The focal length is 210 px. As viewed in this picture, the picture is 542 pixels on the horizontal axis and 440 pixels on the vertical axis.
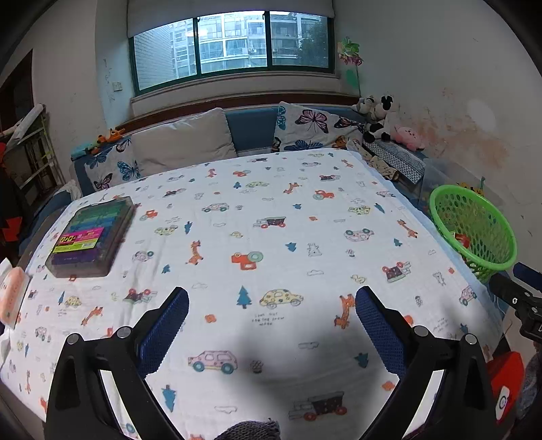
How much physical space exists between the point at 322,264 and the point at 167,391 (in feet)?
0.843

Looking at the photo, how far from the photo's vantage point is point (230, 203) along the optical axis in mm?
408

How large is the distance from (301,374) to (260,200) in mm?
317

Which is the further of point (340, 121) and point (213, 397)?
point (340, 121)

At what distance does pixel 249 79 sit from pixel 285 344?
1998 millimetres

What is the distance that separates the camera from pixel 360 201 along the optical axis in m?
0.398

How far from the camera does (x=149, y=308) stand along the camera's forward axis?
233 millimetres

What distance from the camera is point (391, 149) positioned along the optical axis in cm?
107.3

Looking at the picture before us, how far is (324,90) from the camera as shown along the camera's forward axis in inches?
66.29

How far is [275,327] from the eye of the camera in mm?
217

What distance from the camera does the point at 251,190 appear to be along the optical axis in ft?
1.462

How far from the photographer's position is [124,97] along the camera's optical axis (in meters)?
1.242

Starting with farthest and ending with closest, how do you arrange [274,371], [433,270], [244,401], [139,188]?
[139,188] > [433,270] > [274,371] > [244,401]

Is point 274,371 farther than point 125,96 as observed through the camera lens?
No

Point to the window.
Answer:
[234,44]

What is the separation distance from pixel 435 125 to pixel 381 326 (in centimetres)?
137.6

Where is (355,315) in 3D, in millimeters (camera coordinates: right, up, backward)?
(102, -101, -220)

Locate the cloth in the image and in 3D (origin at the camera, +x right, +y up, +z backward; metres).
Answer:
(271, 237), at (0.002, -0.011, -0.330)

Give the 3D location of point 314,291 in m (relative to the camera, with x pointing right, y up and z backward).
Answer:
(0.056, -0.077, -0.252)
